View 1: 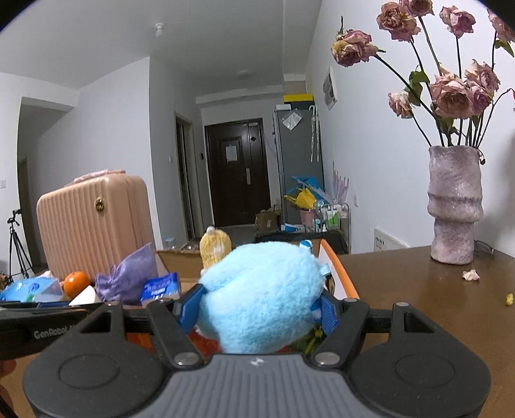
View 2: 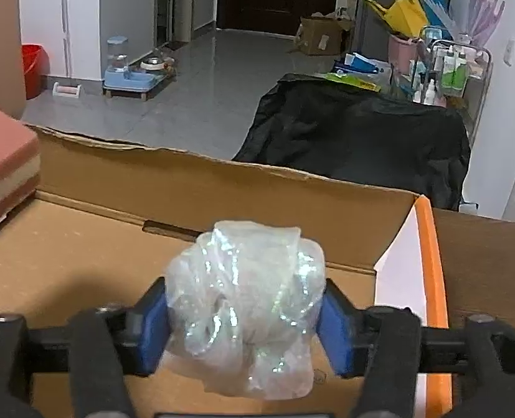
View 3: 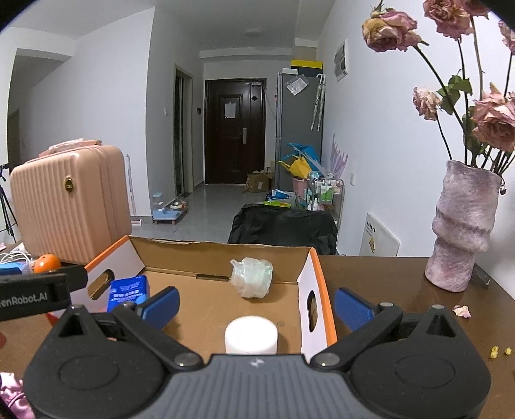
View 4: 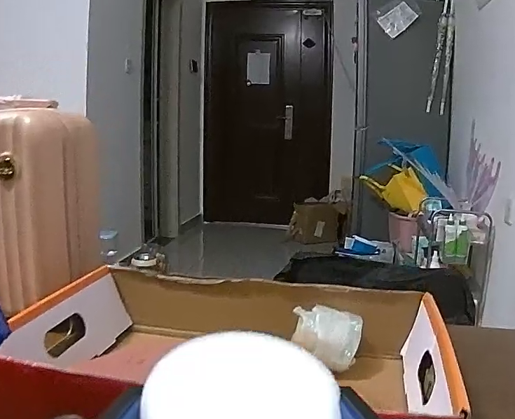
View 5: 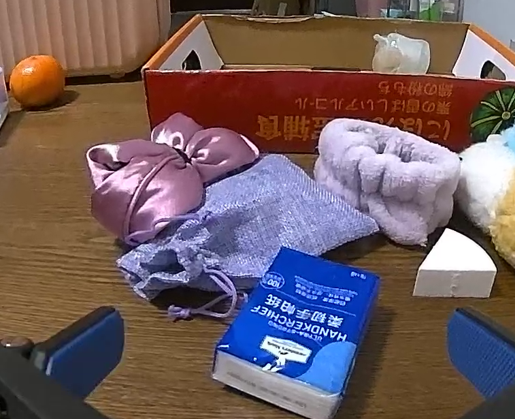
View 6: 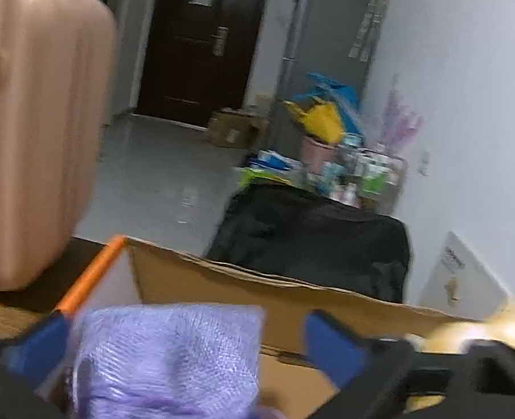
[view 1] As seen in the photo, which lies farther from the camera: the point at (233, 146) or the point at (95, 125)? the point at (233, 146)
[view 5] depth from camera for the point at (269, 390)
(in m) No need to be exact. 0.2 meters
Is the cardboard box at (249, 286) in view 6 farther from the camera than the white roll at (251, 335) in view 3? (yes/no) yes
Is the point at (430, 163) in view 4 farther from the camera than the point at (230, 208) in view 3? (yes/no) no
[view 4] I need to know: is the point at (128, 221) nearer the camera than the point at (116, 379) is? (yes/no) no
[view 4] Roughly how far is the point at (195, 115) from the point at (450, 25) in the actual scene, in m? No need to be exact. 2.6 meters
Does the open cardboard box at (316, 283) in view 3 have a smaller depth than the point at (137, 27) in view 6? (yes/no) yes
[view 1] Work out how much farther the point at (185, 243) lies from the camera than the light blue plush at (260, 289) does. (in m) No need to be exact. 3.4 meters
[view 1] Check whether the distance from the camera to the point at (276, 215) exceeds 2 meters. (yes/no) yes
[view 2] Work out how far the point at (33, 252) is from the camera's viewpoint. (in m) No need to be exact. 0.3 meters
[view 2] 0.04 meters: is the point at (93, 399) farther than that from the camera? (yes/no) yes
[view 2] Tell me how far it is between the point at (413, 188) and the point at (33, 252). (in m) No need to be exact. 0.9 meters
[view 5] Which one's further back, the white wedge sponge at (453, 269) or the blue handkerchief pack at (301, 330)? the white wedge sponge
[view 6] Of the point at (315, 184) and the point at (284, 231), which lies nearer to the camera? the point at (284, 231)
